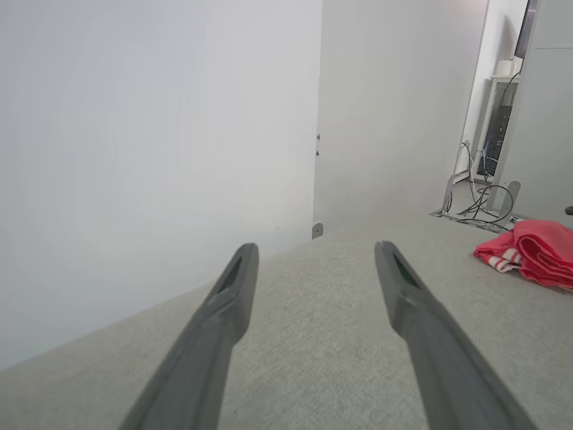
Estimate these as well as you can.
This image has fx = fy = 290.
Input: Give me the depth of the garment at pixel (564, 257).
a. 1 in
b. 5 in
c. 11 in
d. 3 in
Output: c. 11 in
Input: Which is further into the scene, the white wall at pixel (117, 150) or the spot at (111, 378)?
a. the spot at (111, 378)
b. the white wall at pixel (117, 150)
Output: b. the white wall at pixel (117, 150)
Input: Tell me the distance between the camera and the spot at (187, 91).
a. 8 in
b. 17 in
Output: b. 17 in
